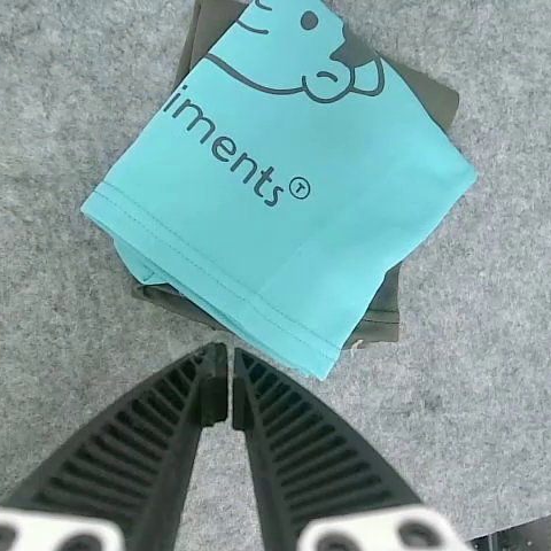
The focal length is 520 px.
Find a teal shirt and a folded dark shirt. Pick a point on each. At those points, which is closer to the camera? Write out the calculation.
Teal shirt: pixel (288, 195), depth ≈ 26.6 cm
Folded dark shirt: pixel (386, 311), depth ≈ 30.0 cm
Depths: 26.6 < 30.0
Answer: teal shirt
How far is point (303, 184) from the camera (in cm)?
26.9
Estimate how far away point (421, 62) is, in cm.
32.4
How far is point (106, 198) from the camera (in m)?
0.239
